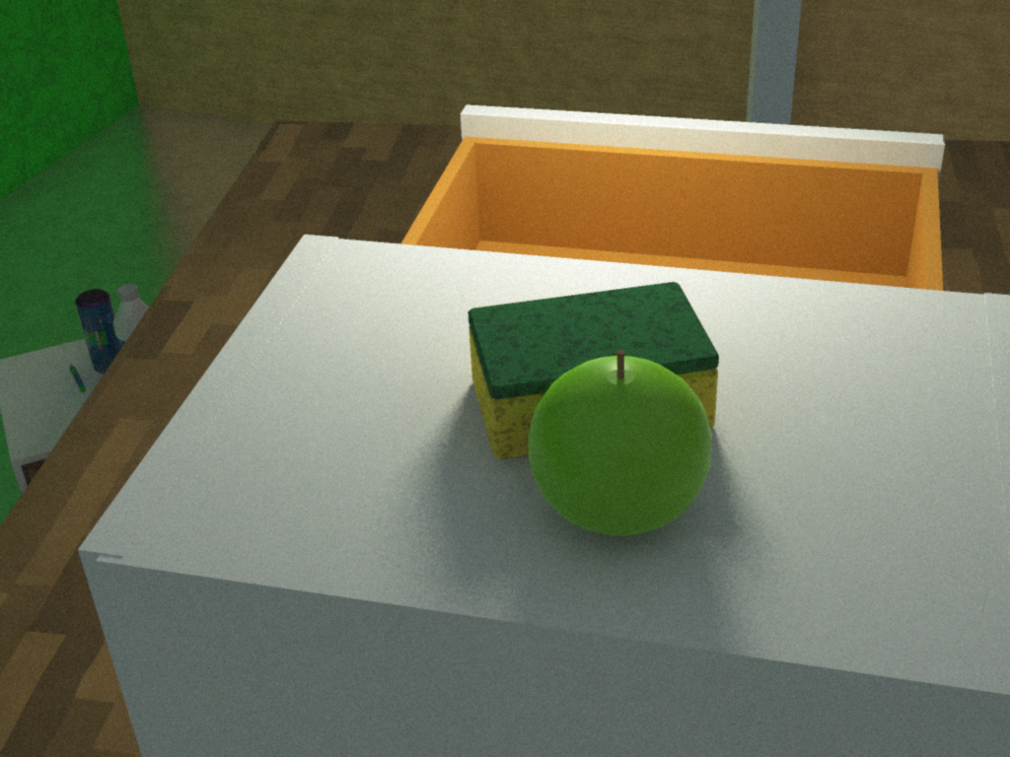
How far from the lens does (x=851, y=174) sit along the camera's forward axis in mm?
759

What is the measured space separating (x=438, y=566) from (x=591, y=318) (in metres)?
0.119

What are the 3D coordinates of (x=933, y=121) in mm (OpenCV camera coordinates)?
(1122, -673, 3481)

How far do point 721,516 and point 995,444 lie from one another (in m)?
0.113

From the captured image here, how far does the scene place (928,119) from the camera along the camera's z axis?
11.427 feet

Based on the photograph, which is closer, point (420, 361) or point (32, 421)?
point (420, 361)

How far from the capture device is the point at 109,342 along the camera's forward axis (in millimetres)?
2128

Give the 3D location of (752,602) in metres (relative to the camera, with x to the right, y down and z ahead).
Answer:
(0.081, 0.074, 0.436)

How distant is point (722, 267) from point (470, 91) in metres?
3.256

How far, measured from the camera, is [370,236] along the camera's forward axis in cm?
175.6

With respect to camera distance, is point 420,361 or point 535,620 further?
point 420,361

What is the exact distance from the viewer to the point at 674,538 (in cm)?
46.2

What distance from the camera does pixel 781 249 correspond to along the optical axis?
0.797 metres

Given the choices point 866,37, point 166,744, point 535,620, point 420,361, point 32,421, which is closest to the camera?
point 535,620

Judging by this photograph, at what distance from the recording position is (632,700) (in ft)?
1.448

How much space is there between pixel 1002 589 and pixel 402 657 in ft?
0.659

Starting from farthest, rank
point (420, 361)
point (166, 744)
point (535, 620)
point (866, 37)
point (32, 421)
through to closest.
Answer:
point (866, 37) → point (32, 421) → point (420, 361) → point (166, 744) → point (535, 620)

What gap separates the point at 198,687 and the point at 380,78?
3.712 m

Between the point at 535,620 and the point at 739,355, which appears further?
the point at 739,355

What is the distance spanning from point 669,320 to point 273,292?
0.636 ft

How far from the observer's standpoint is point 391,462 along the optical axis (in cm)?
50.2

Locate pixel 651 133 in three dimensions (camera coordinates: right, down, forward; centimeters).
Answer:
(8.6, -14.4, 78.2)

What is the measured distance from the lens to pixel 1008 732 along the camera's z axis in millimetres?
410
